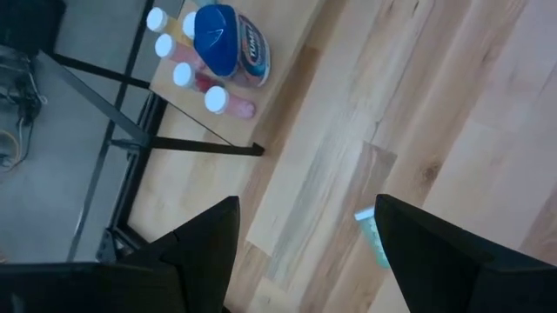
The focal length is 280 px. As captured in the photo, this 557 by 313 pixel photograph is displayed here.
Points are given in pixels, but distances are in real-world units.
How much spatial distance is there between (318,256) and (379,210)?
0.262 meters

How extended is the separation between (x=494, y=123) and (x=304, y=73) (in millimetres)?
215

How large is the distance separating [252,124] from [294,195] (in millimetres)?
104

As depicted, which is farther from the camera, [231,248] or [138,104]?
[138,104]

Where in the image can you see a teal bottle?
(374, 239)

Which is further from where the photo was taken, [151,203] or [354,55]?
[151,203]

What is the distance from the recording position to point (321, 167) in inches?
13.71

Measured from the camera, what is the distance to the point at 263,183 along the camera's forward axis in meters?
0.383

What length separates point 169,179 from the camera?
459 millimetres

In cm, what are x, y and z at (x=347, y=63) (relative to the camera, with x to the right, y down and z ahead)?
(8.0, -11.5, 33.9)

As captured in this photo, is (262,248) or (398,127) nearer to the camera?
(398,127)

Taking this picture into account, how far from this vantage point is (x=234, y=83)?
0.310 m

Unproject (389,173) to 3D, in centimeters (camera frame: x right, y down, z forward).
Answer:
(12.1, 1.6, 31.3)

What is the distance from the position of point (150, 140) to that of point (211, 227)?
0.180 meters

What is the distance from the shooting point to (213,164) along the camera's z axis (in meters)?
0.421

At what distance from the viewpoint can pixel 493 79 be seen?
0.275m

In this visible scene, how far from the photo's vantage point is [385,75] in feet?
1.047

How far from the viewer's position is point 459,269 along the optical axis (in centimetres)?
6.2
